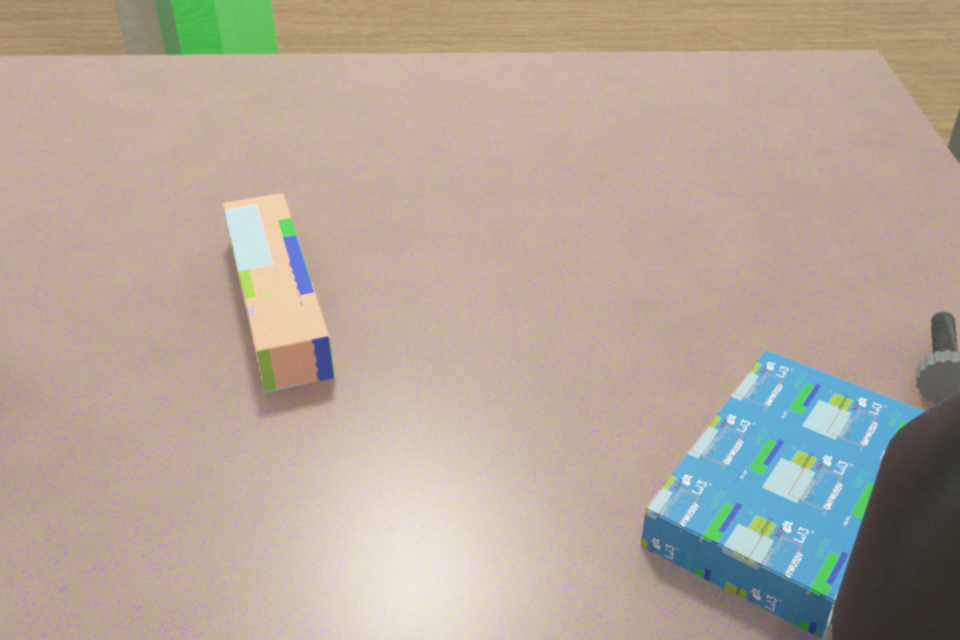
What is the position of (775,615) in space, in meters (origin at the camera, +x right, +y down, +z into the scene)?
(0.160, 0.160, 0.553)

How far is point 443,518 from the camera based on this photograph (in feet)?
1.997

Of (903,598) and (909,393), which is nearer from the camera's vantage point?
(903,598)

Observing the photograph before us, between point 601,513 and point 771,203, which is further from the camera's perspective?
point 771,203

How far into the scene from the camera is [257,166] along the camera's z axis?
940 mm

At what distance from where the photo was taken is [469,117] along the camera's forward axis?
1.011 meters

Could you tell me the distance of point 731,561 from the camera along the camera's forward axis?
0.551 metres

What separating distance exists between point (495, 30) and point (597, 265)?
2200mm

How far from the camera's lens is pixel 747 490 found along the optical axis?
0.580m

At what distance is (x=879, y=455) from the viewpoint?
0.600m

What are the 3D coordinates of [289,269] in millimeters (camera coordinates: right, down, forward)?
(-139, -37, 745)

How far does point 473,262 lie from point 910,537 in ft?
1.784

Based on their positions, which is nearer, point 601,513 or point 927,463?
point 927,463

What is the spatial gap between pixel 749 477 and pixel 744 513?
0.092 feet

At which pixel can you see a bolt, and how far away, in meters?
(943,362), 0.660 meters

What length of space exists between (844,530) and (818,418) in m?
0.088

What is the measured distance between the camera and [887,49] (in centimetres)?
274.0

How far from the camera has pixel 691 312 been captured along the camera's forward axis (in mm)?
762
